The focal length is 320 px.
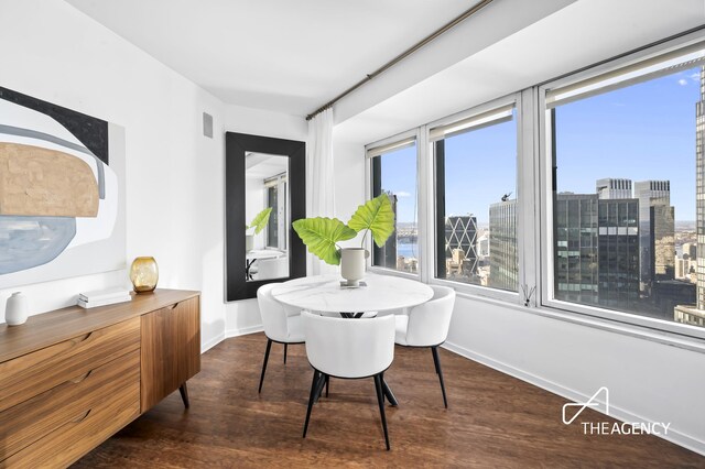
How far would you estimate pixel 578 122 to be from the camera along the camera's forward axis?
7.89 ft

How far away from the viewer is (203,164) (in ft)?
10.5

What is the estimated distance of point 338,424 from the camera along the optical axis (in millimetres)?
1979

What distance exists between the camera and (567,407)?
7.04 feet

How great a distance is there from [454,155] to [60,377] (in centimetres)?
339

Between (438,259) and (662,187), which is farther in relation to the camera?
(438,259)

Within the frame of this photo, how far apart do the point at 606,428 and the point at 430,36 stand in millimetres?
2813

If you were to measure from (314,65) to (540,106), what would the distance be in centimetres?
187

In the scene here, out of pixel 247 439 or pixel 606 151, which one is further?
pixel 606 151

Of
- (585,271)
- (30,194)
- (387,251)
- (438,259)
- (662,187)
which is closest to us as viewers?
(30,194)

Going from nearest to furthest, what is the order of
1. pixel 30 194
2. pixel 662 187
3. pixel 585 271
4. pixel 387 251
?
pixel 30 194, pixel 662 187, pixel 585 271, pixel 387 251

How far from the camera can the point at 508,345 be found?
267cm

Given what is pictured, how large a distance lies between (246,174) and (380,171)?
1756 mm

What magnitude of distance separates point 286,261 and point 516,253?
249 cm

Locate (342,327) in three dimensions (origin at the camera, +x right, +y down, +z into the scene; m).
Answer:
(-0.05, 0.48, 1.67)

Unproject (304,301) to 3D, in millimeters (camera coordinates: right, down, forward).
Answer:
(-299, 415, 1996)

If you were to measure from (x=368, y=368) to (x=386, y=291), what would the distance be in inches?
26.0

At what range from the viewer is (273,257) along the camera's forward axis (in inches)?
151

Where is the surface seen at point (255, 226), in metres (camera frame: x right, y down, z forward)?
(-1.12, -0.10, 3.68)

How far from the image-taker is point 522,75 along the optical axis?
93.0 inches

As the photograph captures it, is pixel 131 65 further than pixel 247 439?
Yes

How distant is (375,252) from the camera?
4508 mm

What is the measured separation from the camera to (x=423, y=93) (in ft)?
8.91
